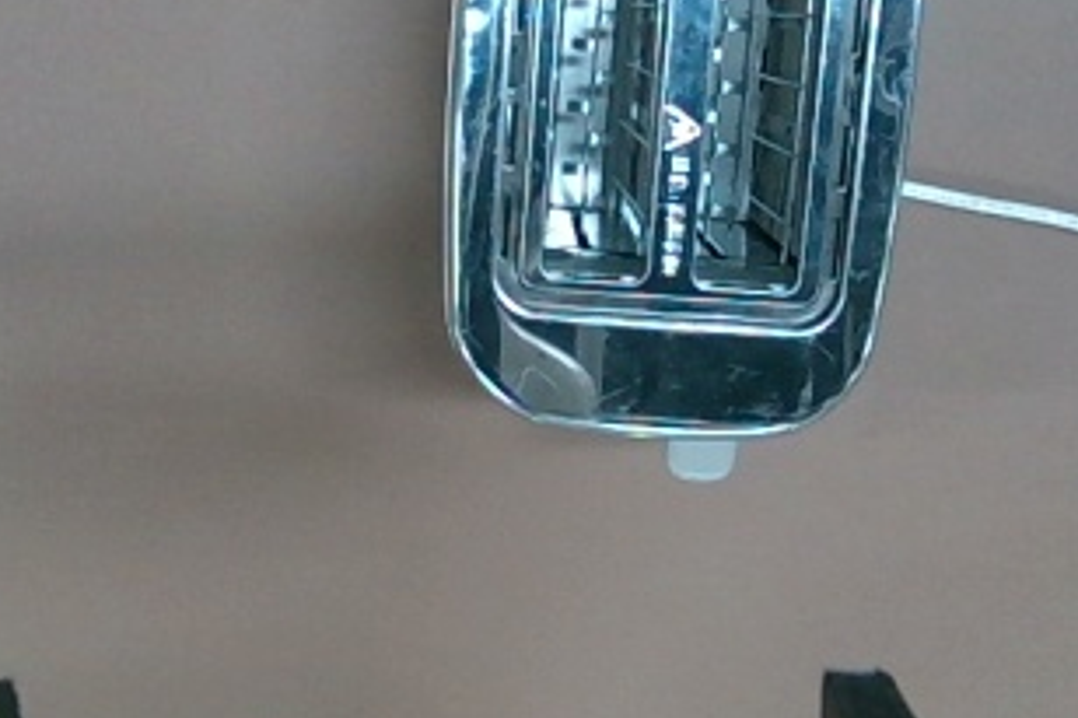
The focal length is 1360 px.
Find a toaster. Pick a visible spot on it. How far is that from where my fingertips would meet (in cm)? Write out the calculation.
Where the fingertips would meet: pixel (423, 698), depth: about 16.4 cm
Toaster: pixel (687, 103), depth: about 45.3 cm
Forward = object depth - fingertip depth = 45.3 - 16.4 = 28.9 cm
Right of the fingertips: about 6.9 cm
Down from the fingertips: about -9.4 cm
Total distance = sqrt(forward^2 + right^2 + down^2) = sqrt(28.9^2 + 6.9^2 + (-9.4)^2) = 31.2 cm
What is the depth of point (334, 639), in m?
0.67
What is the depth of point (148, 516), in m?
0.66
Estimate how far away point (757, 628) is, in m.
0.67
